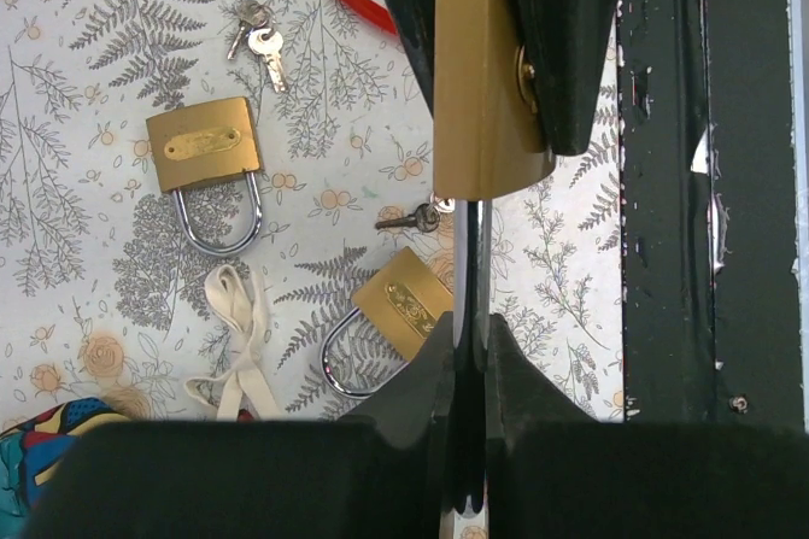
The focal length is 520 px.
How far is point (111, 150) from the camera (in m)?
0.346
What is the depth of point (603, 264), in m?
0.351
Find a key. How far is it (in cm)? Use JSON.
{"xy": [265, 39], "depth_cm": 34.8}
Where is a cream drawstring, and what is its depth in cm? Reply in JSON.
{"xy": [245, 316], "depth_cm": 33.8}
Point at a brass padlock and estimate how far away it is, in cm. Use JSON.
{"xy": [205, 152], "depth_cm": 33.1}
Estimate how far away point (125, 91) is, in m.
0.348
